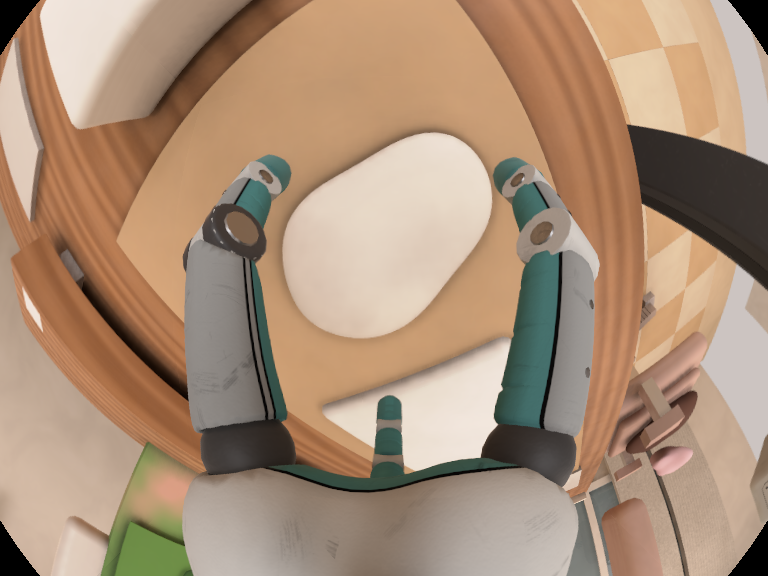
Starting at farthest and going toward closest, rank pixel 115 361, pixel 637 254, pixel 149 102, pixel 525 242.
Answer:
pixel 115 361
pixel 637 254
pixel 149 102
pixel 525 242

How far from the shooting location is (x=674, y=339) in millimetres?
1318

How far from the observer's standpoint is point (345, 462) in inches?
18.47

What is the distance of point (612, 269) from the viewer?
0.711 ft

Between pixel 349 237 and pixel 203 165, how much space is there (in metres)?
0.136

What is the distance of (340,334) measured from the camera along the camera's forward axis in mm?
229

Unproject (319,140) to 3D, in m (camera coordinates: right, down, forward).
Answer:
(-0.043, -0.099, 0.160)

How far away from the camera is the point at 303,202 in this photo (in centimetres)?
17.3

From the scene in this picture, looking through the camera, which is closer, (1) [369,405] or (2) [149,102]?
(2) [149,102]

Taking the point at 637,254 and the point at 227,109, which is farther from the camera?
the point at 637,254

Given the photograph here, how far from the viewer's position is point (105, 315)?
0.283 meters

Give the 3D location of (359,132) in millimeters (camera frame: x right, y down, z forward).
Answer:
(-16, -102, 157)

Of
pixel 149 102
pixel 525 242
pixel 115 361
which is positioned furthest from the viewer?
pixel 115 361

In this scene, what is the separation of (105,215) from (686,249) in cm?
233.1

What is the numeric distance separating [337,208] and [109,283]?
0.378 m

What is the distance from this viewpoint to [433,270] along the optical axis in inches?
7.39

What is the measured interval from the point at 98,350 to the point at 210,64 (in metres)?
0.387

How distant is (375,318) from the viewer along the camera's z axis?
0.683 feet

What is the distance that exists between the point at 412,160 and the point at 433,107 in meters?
0.042

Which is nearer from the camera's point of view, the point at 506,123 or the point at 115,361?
the point at 506,123

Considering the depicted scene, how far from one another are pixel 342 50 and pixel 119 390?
18.37 inches

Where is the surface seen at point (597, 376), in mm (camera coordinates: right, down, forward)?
(335, 139, 316)

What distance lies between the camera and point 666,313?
116.7cm
